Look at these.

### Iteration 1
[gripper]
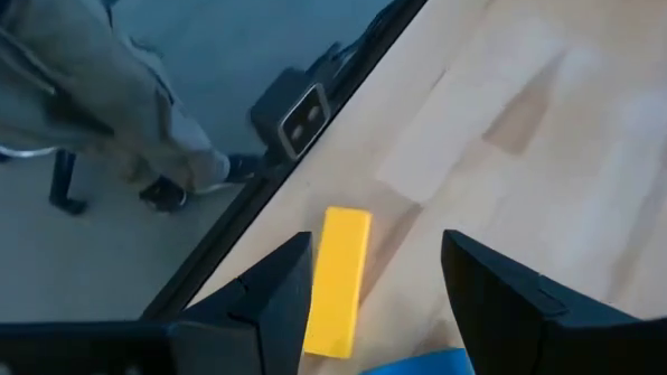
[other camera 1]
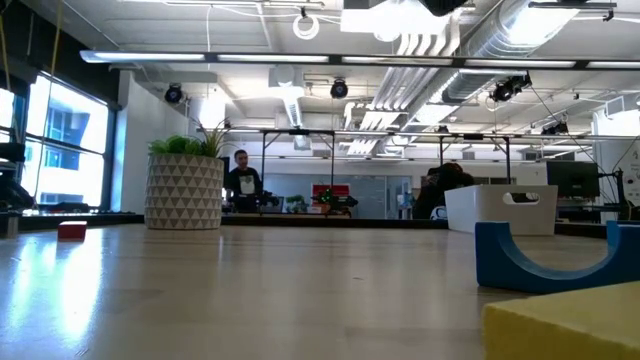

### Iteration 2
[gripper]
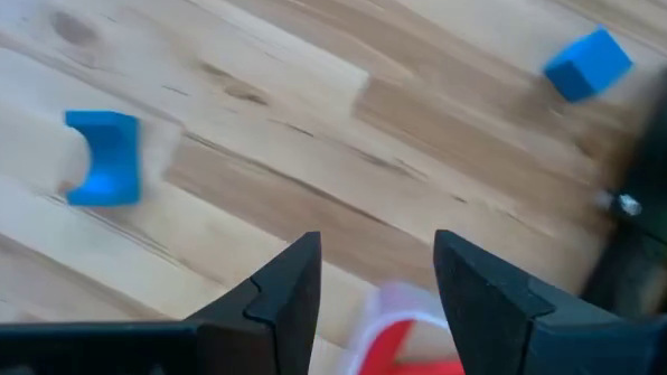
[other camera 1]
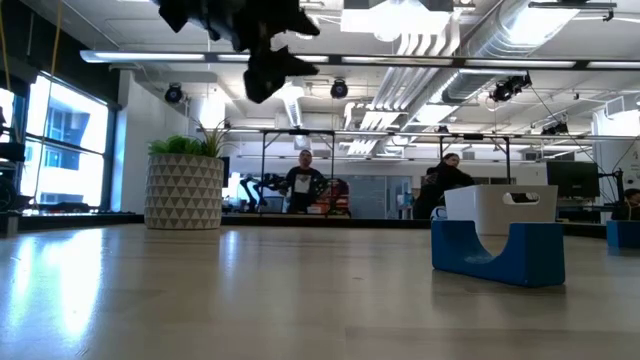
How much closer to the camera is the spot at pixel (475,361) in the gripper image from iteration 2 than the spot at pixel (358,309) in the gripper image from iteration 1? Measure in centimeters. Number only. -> 15.0
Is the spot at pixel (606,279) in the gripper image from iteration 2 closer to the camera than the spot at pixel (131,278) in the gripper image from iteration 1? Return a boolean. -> true
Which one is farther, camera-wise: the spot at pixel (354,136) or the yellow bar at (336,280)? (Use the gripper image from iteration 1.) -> spot at pixel (354,136)
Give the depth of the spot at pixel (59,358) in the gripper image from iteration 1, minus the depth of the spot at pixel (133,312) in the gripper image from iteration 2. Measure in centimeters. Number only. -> -23.2
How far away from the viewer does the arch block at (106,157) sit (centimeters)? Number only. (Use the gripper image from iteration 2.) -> 25.4
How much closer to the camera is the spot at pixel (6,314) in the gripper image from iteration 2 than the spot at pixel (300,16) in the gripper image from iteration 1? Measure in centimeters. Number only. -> 78.6
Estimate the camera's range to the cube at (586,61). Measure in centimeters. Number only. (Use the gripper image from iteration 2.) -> 21.7
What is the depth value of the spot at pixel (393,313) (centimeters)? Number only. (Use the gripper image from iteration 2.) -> 26.1
